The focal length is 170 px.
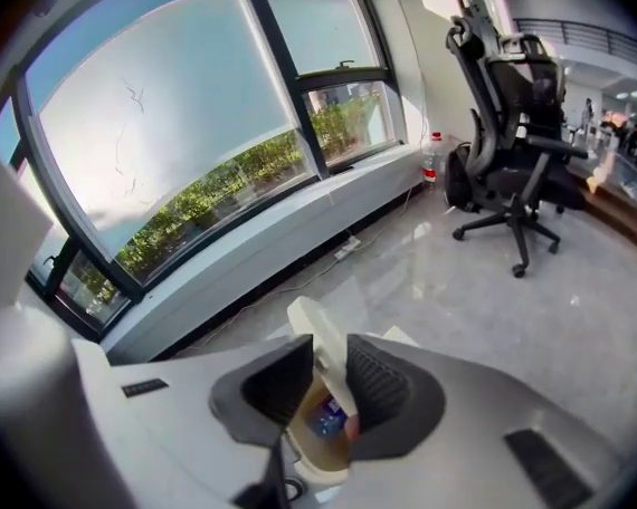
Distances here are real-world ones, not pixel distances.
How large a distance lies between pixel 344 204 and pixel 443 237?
2.066 ft

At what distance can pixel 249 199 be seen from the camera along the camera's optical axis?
1112 millimetres

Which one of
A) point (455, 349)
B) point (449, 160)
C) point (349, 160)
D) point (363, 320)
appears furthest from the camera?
point (349, 160)

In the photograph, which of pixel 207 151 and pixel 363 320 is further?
pixel 207 151

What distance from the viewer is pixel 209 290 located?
896 millimetres

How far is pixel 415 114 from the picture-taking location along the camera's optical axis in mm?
958

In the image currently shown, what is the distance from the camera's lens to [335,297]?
0.857 metres

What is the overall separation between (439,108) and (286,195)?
126.4 cm

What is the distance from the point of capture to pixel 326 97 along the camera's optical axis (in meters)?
0.927

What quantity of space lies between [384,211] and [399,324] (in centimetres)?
83.1

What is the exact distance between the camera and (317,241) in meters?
1.048

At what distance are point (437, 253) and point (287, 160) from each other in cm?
112.3

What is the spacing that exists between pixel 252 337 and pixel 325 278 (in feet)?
1.773

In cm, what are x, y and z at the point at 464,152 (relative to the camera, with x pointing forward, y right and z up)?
(72.4, 89.8, 64.1)

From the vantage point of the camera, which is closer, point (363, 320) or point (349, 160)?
point (363, 320)

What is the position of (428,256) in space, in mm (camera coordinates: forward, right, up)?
(798, 591, -12)

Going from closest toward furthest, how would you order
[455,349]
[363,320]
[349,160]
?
[455,349]
[363,320]
[349,160]

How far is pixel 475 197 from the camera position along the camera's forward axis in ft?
2.663

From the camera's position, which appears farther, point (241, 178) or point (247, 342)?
point (241, 178)

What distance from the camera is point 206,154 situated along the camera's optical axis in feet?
2.737

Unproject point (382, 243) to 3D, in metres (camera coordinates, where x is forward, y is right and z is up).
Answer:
(0.993, 0.397, 0.065)

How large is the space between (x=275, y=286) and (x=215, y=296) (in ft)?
1.235

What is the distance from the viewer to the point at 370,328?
2.198 ft
